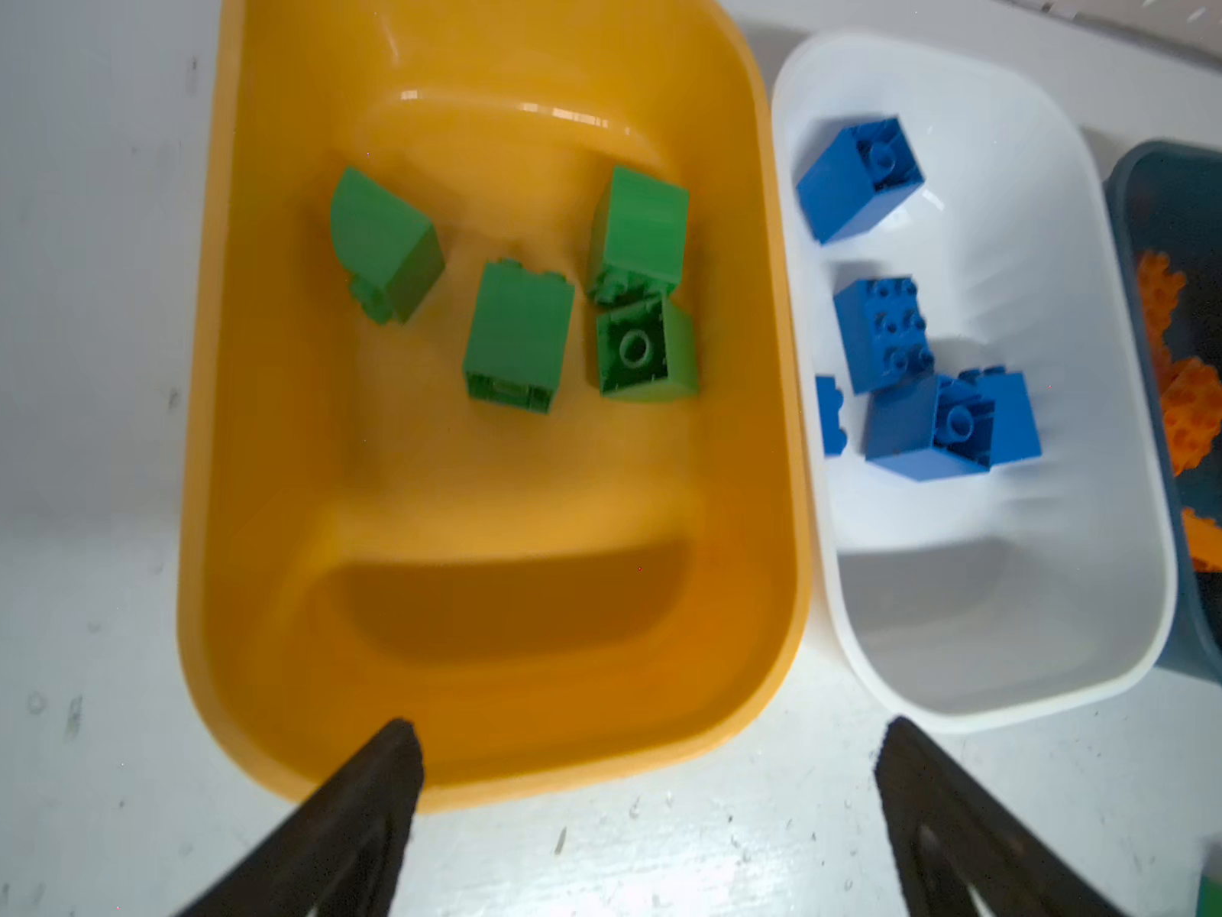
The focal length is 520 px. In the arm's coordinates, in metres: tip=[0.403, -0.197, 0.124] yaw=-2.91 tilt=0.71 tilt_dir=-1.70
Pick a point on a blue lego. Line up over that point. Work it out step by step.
Blue lego: at (885, 341)
Going straight down, the gripper lands at: (557, 645)
Gap right in the image ≈ 0.142 m
Gap up in the image ≈ 0.120 m
Image right, in the arm's axes = (cos(yaw), sin(yaw)) = (cos(-2.91), sin(-2.91)) = (-0.973, -0.230)
Image up, in the arm's axes = (-sin(yaw), cos(yaw)) = (0.230, -0.973)
Move = gap right * image right + gap up * image up = 0.142 * (-0.973, -0.230) + 0.120 * (0.230, -0.973) = (-0.111, -0.149) m
Goal = tip + move = (0.403, -0.197) + (-0.111, -0.149) = (0.292, -0.346) m
Length of the move = sqrt((-0.111)^2 + (-0.149)^2) = 0.186 m
Lined up already (within 0.02 m)? 0.186 >= 0.02, so no
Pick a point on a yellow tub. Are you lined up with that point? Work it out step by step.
Yellow tub: at (538, 584)
Going straight down, the gripper lands at: (557, 645)
Gap right in the image ≈ -0.007 m
Gap up in the image ≈ 0.021 m
Image right, in the arm's axes = (cos(yaw), sin(yaw)) = (cos(-2.91), sin(-2.91)) = (-0.973, -0.230)
Image up, in the arm's axes = (-sin(yaw), cos(yaw)) = (0.230, -0.973)
Move = gap right * image right + gap up * image up = -0.007 * (-0.973, -0.230) + 0.021 * (0.230, -0.973) = (0.012, -0.019) m
Goal = tip + move = (0.403, -0.197) + (0.012, -0.019) = (0.415, -0.216) m
Length of the move = sqrt(0.012^2 + (-0.019)^2) = 0.022 m
Lined up (within 0.02 m)? 0.022 >= 0.02, so no
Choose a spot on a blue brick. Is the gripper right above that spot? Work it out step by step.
Blue brick: at (931, 422)
Going straight down, the gripper lands at: (557, 645)
Gap right in the image ≈ 0.141 m
Gap up in the image ≈ 0.080 m
Image right, in the arm's axes = (cos(yaw), sin(yaw)) = (cos(-2.91), sin(-2.91)) = (-0.973, -0.230)
Image up, in the arm's axes = (-sin(yaw), cos(yaw)) = (0.230, -0.973)
Move = gap right * image right + gap up * image up = 0.141 * (-0.973, -0.230) + 0.080 * (0.230, -0.973) = (-0.119, -0.110) m
Goal = tip + move = (0.403, -0.197) + (-0.119, -0.110) = (0.284, -0.307) m
Length of the move = sqrt((-0.119)^2 + (-0.110)^2) = 0.162 m
Lined up (within 0.02 m)? 0.162 >= 0.02, so no
